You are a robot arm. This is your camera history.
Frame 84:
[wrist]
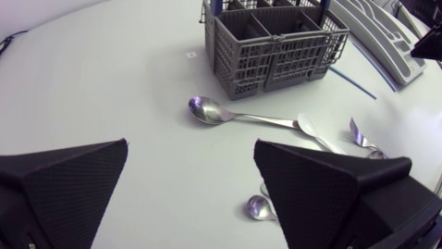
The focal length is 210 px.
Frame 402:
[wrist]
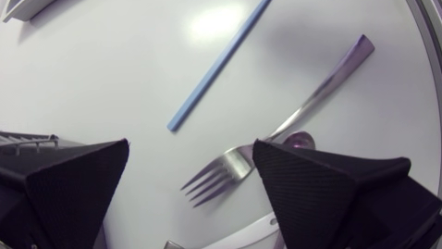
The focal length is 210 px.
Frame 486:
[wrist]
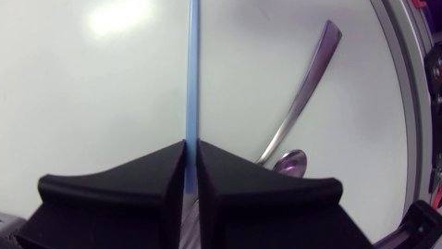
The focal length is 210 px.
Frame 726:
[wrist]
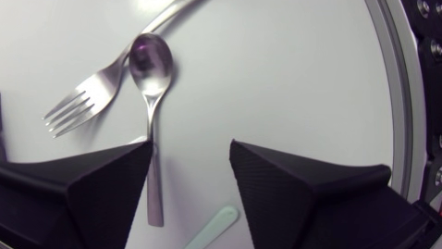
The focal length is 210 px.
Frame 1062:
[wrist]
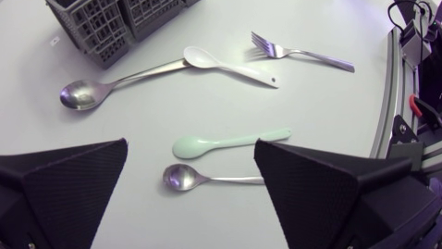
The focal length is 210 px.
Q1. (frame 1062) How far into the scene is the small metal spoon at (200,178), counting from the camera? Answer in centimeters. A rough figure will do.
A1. 22 cm

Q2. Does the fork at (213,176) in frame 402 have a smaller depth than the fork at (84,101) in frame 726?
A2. No

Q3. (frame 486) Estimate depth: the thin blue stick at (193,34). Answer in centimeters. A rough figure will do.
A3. 11 cm

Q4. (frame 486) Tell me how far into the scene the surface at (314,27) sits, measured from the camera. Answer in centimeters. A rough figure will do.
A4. 13 cm

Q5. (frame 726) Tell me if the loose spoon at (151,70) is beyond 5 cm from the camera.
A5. Yes

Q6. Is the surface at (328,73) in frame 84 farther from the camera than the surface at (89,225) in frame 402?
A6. Yes

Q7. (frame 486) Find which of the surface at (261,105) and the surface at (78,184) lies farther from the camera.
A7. The surface at (261,105)

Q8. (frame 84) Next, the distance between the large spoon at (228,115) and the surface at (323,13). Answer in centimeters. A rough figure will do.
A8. 26 cm

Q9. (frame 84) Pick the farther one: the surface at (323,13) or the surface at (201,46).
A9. The surface at (201,46)

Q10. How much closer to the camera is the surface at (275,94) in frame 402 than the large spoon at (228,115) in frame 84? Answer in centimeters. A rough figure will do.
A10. 15 cm

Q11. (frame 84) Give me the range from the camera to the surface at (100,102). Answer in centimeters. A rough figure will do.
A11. 31 cm

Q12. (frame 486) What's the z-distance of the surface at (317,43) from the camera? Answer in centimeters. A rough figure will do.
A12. 13 cm

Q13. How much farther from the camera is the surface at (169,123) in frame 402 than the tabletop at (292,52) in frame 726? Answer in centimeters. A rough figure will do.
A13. 5 cm

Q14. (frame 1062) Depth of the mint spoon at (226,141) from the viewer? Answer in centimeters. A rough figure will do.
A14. 24 cm

